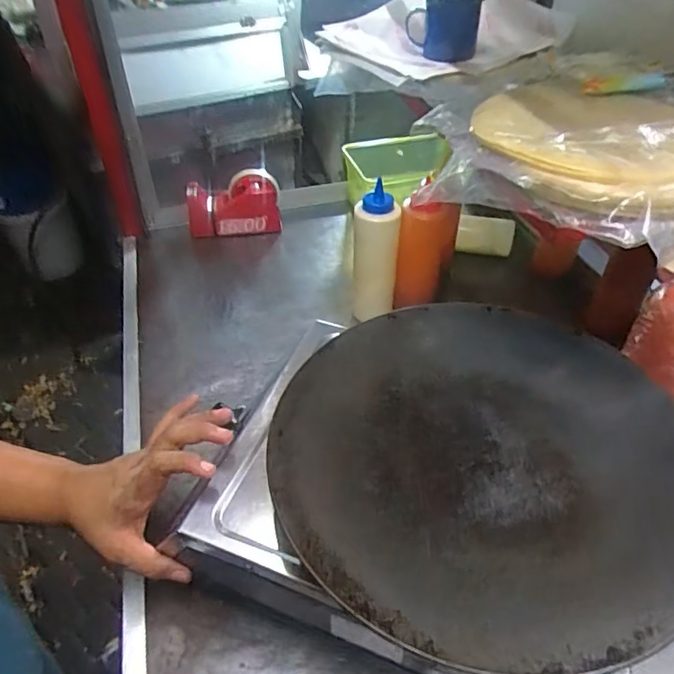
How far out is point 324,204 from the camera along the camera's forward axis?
1070 mm

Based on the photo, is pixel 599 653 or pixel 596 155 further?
pixel 596 155

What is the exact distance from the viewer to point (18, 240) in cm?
238.9

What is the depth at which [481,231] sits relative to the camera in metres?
0.908

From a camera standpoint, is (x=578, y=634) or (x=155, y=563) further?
(x=155, y=563)

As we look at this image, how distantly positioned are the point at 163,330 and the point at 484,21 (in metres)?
0.679

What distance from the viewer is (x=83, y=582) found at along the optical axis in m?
1.536

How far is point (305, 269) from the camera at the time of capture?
35.19 inches

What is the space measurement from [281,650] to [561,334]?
15.32 inches

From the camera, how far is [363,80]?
75.4 cm

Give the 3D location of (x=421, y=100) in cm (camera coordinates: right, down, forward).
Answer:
(10.2, -28.7, 66.4)

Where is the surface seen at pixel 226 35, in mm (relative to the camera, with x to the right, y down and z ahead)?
(-351, -955, 1732)

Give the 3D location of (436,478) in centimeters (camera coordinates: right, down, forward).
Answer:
(7.9, 11.2, 43.5)

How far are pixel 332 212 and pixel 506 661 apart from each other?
33.82 inches

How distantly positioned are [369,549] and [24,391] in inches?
84.35

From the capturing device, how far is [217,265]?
92.2 cm

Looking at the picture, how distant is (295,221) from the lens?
1030 mm

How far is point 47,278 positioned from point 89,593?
1.479 metres

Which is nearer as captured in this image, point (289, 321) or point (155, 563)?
point (155, 563)

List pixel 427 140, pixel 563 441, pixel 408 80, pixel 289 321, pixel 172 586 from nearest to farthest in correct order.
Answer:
1. pixel 563 441
2. pixel 172 586
3. pixel 408 80
4. pixel 289 321
5. pixel 427 140

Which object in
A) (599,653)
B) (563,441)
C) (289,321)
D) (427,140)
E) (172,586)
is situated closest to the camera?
(599,653)

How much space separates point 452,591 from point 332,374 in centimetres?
21.1

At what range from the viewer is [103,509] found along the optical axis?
467mm
